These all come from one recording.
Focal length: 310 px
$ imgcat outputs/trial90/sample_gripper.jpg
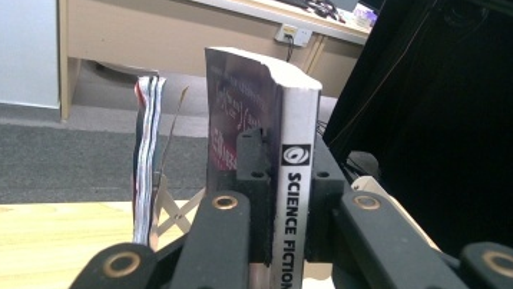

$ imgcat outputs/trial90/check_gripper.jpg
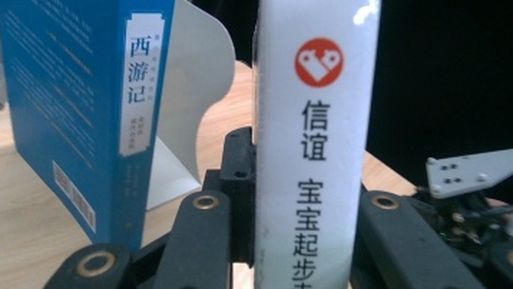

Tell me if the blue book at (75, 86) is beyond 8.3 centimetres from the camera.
yes
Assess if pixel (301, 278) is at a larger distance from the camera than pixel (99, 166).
no
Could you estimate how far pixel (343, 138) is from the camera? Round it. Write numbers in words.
six centimetres
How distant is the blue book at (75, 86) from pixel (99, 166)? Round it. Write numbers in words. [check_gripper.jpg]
five centimetres
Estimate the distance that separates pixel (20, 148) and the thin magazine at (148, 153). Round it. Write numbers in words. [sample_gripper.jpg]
one hundred forty-four centimetres
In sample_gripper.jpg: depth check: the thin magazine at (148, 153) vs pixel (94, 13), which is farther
pixel (94, 13)
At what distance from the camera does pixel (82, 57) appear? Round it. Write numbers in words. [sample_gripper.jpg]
one hundred thirty centimetres
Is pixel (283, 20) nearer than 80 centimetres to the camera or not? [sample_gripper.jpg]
no
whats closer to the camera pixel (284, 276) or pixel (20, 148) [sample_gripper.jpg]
pixel (284, 276)
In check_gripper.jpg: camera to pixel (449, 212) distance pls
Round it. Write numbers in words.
twenty-eight centimetres
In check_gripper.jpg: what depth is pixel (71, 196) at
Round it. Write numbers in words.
twenty-five centimetres
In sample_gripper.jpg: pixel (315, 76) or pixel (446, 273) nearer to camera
pixel (446, 273)
